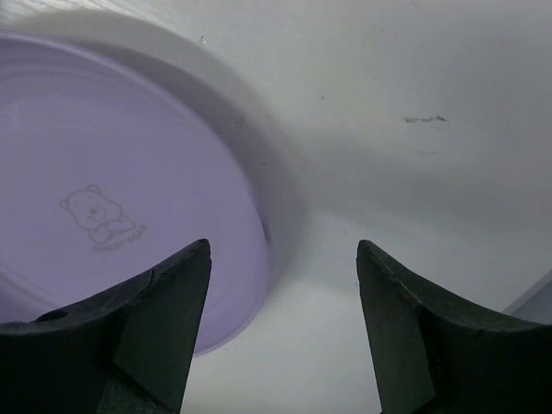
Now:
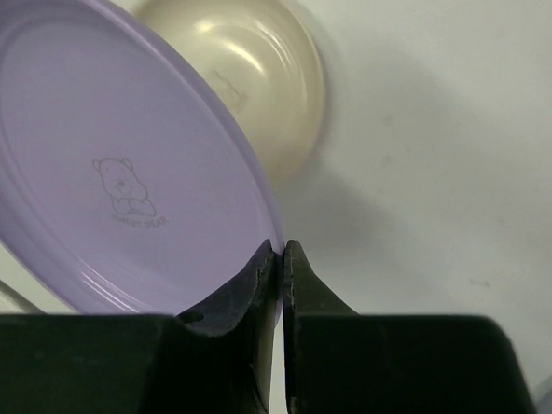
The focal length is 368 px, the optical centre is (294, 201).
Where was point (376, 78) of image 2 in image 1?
out of view
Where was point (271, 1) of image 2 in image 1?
out of view
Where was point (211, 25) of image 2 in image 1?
out of view
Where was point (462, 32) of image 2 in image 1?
out of view
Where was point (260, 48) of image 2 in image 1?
out of view
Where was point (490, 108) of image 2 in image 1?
out of view
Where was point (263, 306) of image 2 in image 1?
on the gripper
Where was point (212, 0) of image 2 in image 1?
out of view
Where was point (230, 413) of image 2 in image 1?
on the gripper
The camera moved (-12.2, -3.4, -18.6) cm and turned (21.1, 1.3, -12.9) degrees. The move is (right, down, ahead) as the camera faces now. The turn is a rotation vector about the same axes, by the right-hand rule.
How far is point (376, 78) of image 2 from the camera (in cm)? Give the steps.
Match in image 1: out of view, so can't triangulate
Estimated depth: about 32.2 cm
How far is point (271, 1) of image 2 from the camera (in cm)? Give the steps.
Match in image 1: out of view, so can't triangulate
Estimated depth: about 30.3 cm
